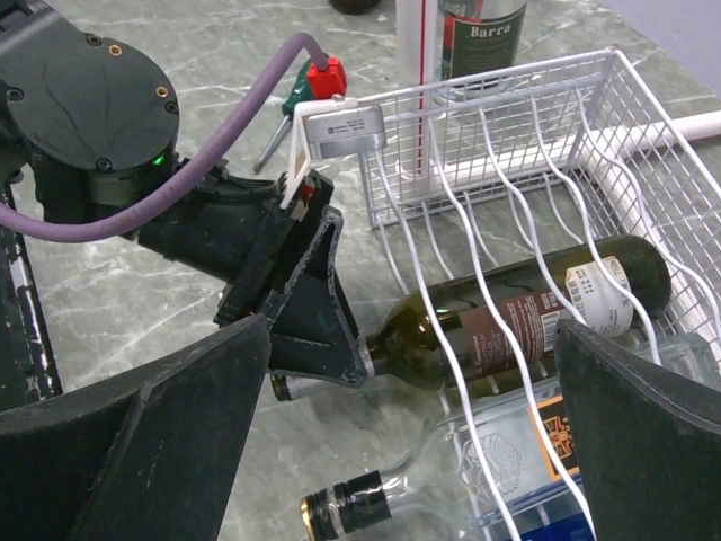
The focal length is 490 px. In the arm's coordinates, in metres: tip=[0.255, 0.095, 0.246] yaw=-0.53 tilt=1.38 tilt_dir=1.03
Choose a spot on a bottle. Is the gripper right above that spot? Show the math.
Bottle: pixel (434, 484)
Going straight down, the gripper lands at: (408, 452)
Gap right in the picture: about 0.018 m
Gap up in the picture: about -0.023 m
Picture right, in the arm's axes = (cos(yaw), sin(yaw)) = (cos(-0.53), sin(-0.53)) = (0.863, -0.506)
Picture up, in the arm's axes = (-sin(yaw), cos(yaw)) = (0.506, 0.863)
Move = gap right * picture right + gap up * picture up = 0.018 * (0.863, -0.506) + (-0.023) * (0.506, 0.863) = (0.004, -0.029) m
Goal = tip + move = (0.255, 0.095) + (0.004, -0.029) = (0.259, 0.066) m
Length of the move = sqrt(0.004^2 + (-0.029)^2) = 0.029 m
Lined up (within 0.02 m)? 0.029 >= 0.02, so no
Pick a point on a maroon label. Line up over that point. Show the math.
Maroon label: pixel (530, 310)
Going straight down, the gripper lands at: (408, 452)
Gap right in the picture: about 0.080 m
Gap up in the picture: about 0.079 m
Picture right, in the arm's axes = (cos(yaw), sin(yaw)) = (cos(-0.53), sin(-0.53)) = (0.863, -0.506)
Picture up, in the arm's axes = (-sin(yaw), cos(yaw)) = (0.506, 0.863)
Move = gap right * picture right + gap up * picture up = 0.080 * (0.863, -0.506) + 0.079 * (0.506, 0.863) = (0.109, 0.028) m
Goal = tip + move = (0.255, 0.095) + (0.109, 0.028) = (0.364, 0.123) m
Length of the move = sqrt(0.109^2 + 0.028^2) = 0.113 m
Lined up before the move (within 0.02 m)? 0.113 >= 0.02, so no
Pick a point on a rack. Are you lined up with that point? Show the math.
Rack: pixel (473, 183)
Going straight down, the gripper lands at: (408, 452)
Gap right in the picture: about 0.055 m
Gap up in the picture: about 0.230 m
Picture right, in the arm's axes = (cos(yaw), sin(yaw)) = (cos(-0.53), sin(-0.53)) = (0.863, -0.506)
Picture up, in the arm's axes = (-sin(yaw), cos(yaw)) = (0.506, 0.863)
Move = gap right * picture right + gap up * picture up = 0.055 * (0.863, -0.506) + 0.230 * (0.506, 0.863) = (0.164, 0.171) m
Goal = tip + move = (0.255, 0.095) + (0.164, 0.171) = (0.419, 0.266) m
Length of the move = sqrt(0.164^2 + 0.171^2) = 0.237 m
Lined up (within 0.02 m)? 0.237 >= 0.02, so no
